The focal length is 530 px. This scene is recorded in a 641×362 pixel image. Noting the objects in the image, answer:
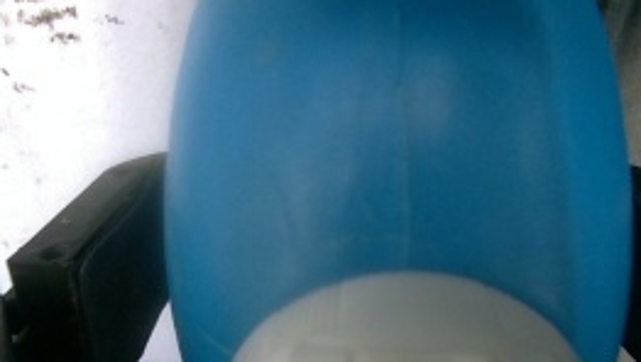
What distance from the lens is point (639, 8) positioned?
14.70 inches

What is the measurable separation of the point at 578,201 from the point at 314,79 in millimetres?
34

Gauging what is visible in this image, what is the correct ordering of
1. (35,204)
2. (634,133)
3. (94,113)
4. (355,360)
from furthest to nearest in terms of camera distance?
1. (634,133)
2. (35,204)
3. (94,113)
4. (355,360)

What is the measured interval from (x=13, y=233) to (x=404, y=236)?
0.970 ft

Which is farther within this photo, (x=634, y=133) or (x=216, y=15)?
(x=634, y=133)

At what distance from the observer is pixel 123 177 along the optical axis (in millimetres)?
90

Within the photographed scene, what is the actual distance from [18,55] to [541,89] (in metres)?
0.269

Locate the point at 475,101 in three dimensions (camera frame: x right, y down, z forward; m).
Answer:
(0.018, -0.009, 0.060)

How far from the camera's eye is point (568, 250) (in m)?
0.062

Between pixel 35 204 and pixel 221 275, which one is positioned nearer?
pixel 221 275

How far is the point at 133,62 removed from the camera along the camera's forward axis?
0.841ft

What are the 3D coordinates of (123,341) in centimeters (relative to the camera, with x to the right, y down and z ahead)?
(-3.0, 2.4, 8.1)

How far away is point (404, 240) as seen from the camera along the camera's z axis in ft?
0.200

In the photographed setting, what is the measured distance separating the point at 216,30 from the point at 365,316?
1.52 inches

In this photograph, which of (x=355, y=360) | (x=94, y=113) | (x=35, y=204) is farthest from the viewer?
(x=35, y=204)

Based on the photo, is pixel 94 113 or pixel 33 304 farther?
pixel 94 113

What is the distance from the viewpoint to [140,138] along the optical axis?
27.0 cm

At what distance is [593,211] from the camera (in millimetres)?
62

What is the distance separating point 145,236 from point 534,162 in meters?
0.059

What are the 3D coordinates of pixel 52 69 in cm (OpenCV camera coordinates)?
(-13.2, -5.5, 26.0)

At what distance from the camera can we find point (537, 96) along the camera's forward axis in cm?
6.0

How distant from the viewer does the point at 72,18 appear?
25.1 centimetres
